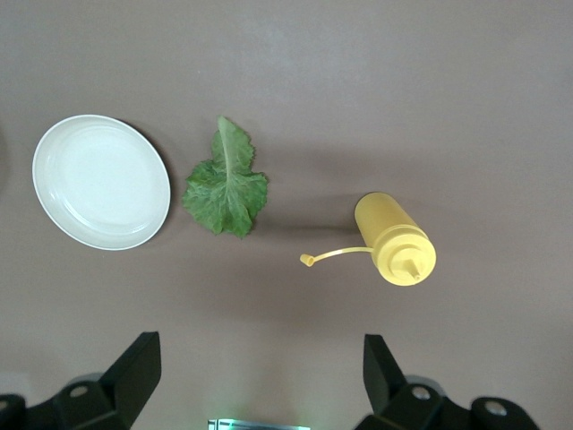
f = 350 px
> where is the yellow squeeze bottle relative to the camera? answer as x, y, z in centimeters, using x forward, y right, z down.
(35.2, 11.7, 3.5)
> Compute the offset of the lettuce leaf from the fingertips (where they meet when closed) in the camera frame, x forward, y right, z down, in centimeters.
(33.3, -7.9, -9.1)
